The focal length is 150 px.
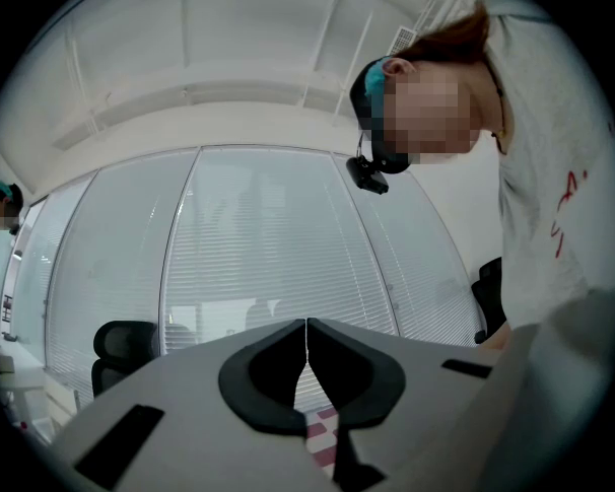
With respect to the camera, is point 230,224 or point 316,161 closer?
point 230,224

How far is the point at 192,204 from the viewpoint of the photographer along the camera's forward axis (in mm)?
713

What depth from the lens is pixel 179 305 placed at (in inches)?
19.60

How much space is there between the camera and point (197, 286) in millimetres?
555

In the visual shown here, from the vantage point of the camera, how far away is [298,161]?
42.90 inches

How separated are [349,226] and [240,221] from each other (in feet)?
2.058

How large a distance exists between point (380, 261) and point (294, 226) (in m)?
0.536

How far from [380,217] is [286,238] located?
27.47 inches

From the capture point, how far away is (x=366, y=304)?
713 millimetres

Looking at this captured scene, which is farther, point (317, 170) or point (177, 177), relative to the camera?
point (317, 170)

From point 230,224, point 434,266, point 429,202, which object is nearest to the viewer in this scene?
point 230,224

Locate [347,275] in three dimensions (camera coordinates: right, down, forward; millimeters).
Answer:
(206, 151, 761)

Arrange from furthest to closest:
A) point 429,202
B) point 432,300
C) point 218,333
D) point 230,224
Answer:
point 429,202, point 432,300, point 230,224, point 218,333

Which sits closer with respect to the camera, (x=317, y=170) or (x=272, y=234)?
(x=272, y=234)

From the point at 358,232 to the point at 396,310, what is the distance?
0.503 metres

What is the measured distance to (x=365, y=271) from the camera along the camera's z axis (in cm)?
80.0

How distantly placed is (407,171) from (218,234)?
2.077 m

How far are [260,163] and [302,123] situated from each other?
0.962 metres

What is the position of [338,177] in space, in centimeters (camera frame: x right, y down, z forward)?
(24.0, -53.7, 111.9)

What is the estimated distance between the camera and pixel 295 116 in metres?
1.508

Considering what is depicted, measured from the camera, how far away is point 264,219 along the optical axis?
2.576 feet

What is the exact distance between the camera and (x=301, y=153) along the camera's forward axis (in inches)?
45.40

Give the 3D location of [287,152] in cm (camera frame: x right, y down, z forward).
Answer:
(-15.7, -75.0, 111.4)
